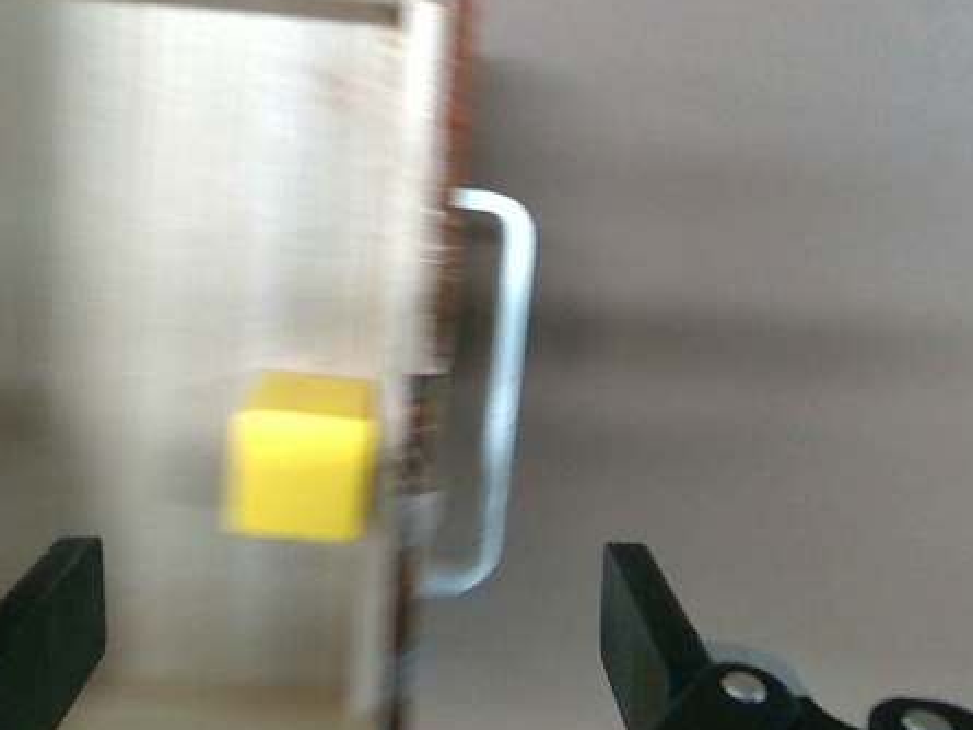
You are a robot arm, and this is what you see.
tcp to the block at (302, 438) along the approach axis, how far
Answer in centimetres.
14.9
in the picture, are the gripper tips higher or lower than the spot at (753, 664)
higher
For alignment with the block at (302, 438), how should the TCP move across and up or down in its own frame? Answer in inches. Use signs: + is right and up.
[-1.2, -0.9]
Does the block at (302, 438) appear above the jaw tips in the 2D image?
yes
